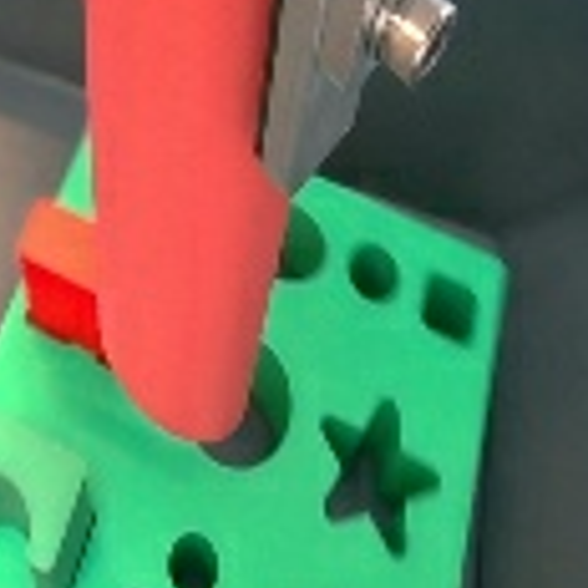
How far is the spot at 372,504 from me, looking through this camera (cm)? The camera sees the spot at 372,504 at a depth of 42.6 cm.
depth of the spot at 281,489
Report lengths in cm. The z-distance from the camera to the spot at 281,489 is 37.7 cm.
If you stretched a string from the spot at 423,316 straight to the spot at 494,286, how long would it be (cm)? The spot at 423,316 and the spot at 494,286 sit about 4.1 cm from each other.
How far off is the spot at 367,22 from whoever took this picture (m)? Measured from the camera, the spot at 367,22 is 0.114 m away.
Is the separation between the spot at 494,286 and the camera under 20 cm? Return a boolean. false
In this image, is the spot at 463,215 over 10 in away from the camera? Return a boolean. true
